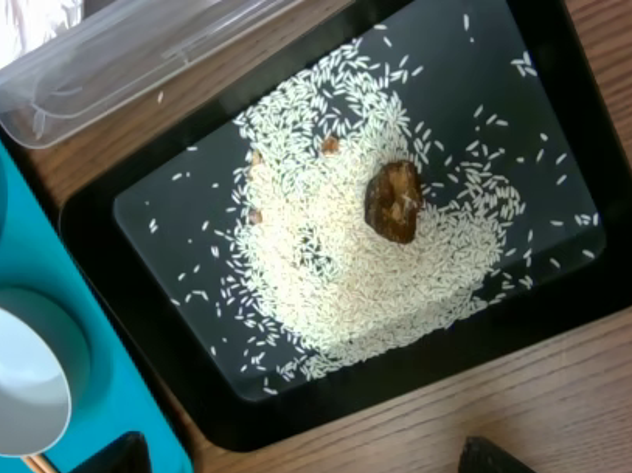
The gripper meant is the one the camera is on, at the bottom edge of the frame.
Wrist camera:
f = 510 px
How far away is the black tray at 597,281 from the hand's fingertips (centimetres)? 24 cm.
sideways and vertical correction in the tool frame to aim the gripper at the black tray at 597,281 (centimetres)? Right by 16 cm, down by 4 cm.
